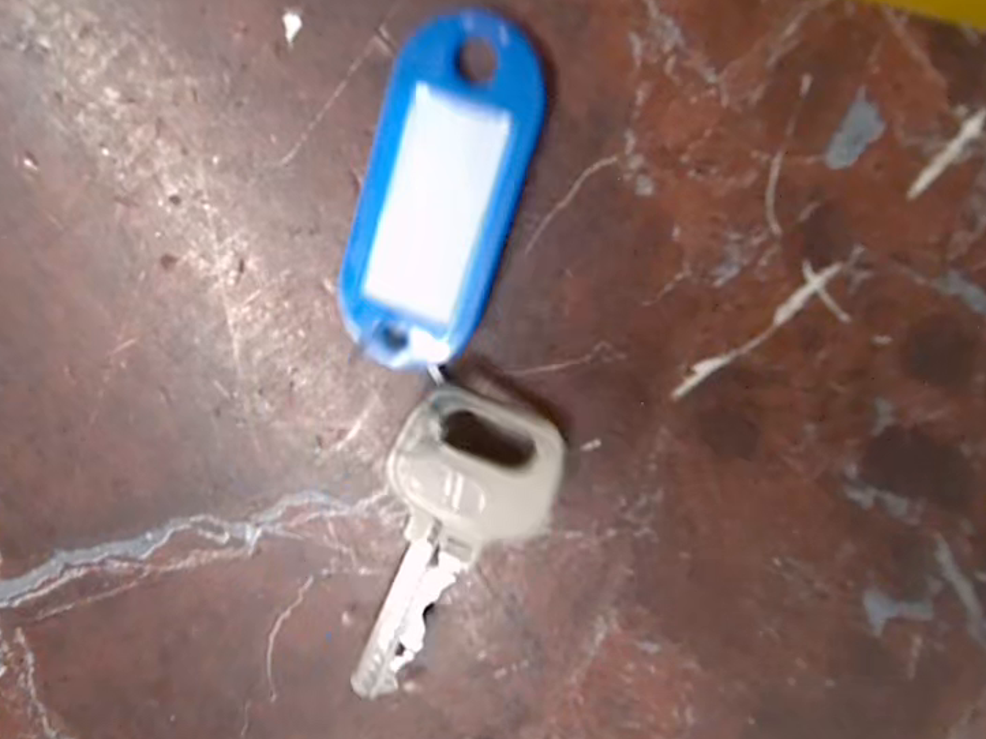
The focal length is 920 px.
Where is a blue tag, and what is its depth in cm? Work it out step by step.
Position in the image: (457, 126)
Edge pixels: (394, 365), (490, 14)
Span in the image = √((490 - 394)² + (365 - 14)²) = 364 px
Physical span ≈ 5.0 cm
Distance from the camera = focal length · physical span / span in the image = 920 · 5.0 / 364 = 12.6 cm
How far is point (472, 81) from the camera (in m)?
0.129
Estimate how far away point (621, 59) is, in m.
0.125
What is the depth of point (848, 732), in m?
0.138
